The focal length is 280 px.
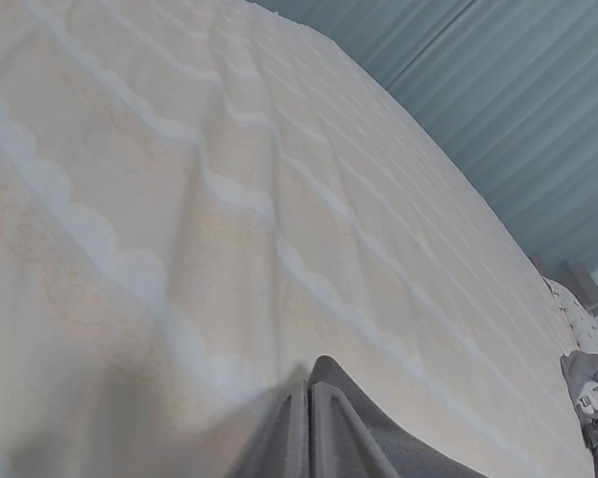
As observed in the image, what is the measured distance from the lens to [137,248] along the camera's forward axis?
3.78 inches

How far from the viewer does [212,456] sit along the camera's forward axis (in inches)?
2.74

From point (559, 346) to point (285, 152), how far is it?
929 mm

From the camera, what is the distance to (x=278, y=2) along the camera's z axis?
4.051ft

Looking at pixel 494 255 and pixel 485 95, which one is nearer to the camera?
pixel 494 255

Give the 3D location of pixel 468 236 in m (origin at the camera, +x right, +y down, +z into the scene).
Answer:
(0.306, -0.005, 0.468)

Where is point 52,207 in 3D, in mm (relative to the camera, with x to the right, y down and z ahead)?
(-89, -12, 83)

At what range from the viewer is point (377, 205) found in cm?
26.3

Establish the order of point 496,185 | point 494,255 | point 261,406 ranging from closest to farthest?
point 261,406 < point 494,255 < point 496,185

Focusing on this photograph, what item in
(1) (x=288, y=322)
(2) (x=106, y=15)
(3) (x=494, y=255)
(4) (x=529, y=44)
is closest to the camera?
(1) (x=288, y=322)

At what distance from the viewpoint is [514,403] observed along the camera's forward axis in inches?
9.08

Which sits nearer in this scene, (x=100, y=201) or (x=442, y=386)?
(x=100, y=201)

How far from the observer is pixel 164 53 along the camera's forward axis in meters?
0.185

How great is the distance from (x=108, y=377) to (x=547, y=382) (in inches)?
23.46

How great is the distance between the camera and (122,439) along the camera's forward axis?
60mm

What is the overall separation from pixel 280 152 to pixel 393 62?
1.381 m

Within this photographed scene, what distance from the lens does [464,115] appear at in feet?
4.022

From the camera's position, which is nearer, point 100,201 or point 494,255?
point 100,201

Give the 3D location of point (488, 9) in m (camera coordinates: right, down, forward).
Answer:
(0.860, -1.062, 0.923)

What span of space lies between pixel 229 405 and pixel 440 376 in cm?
16.2

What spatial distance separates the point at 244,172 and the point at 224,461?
0.452 feet

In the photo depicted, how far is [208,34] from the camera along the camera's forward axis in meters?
0.255

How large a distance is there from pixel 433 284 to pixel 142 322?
245 millimetres
